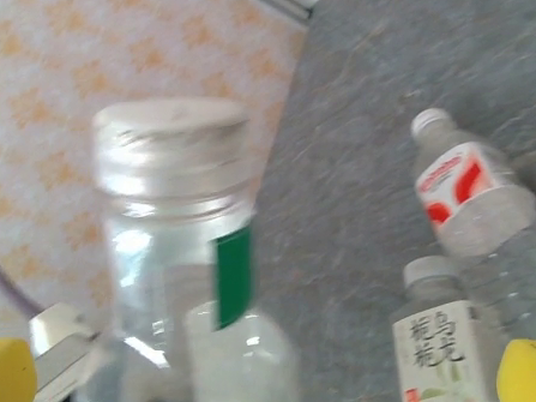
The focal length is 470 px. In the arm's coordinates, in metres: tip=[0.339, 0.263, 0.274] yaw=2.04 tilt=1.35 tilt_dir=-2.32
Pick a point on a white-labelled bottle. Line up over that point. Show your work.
White-labelled bottle: at (440, 351)
Where the gripper would land: right of the image
Offset right in the image ≈ -0.112 m
Offset up in the image ≈ 0.078 m
Image right, in the arm's axes = (cos(yaw), sin(yaw)) = (cos(2.04), sin(2.04)) = (-0.452, 0.892)
Image up, in the arm's axes = (-sin(yaw), cos(yaw)) = (-0.892, -0.452)
Move = offset right × image right + offset up × image up = -0.112 × (-0.452, 0.892) + 0.078 × (-0.892, -0.452) = (-0.019, -0.135) m
New position = tip + move = (0.339, 0.263) + (-0.019, -0.135) = (0.320, 0.128) m
Length of the move = √((-0.019)² + (-0.135)²) = 0.136 m
Lined up before moving (within 0.02 m)? 0.136 ≥ 0.02, so no
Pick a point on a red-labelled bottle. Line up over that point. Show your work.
Red-labelled bottle: at (464, 195)
Where the gripper would land: right of the image
Offset right in the image ≈ -0.052 m
Offset up in the image ≈ 0.160 m
Image right, in the arm's axes = (cos(yaw), sin(yaw)) = (cos(2.04), sin(2.04)) = (-0.452, 0.892)
Image up, in the arm's axes = (-sin(yaw), cos(yaw)) = (-0.892, -0.452)
Move = offset right × image right + offset up × image up = -0.052 × (-0.452, 0.892) + 0.160 × (-0.892, -0.452) = (-0.119, -0.119) m
New position = tip + move = (0.339, 0.263) + (-0.119, -0.119) = (0.220, 0.144) m
Length of the move = √((-0.119)² + (-0.119)²) = 0.168 m
Lined up before moving (within 0.02 m)? 0.168 ≥ 0.02, so no
